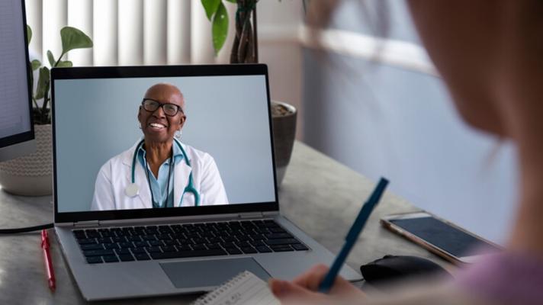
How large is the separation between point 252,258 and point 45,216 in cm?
41

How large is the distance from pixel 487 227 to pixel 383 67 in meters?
0.73

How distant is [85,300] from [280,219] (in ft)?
1.26

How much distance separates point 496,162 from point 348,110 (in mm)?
2818

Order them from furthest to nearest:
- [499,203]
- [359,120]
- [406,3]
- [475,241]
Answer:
[359,120] → [499,203] → [475,241] → [406,3]

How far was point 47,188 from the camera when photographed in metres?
1.37

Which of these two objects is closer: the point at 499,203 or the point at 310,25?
the point at 310,25

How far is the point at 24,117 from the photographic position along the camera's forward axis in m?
1.21

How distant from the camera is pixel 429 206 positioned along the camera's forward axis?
2750mm

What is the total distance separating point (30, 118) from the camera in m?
1.22

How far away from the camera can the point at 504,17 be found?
13.6 inches

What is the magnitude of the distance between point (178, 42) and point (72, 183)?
2.04 metres

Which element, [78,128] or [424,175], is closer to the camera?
[78,128]

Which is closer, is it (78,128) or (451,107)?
(451,107)

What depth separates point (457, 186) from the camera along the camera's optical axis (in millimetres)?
2572

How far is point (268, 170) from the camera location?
4.15 ft

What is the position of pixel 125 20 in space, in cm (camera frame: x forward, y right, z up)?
(302, -58, 53)

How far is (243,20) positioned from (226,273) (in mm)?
663

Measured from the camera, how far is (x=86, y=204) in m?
1.16

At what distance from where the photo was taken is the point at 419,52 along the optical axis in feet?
8.61

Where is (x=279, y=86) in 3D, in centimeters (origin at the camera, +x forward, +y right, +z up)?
(349, 4, 30)

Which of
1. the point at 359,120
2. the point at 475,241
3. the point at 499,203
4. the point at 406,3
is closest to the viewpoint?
the point at 406,3

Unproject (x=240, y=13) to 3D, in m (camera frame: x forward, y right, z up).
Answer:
(1.52, -0.06, 0.28)
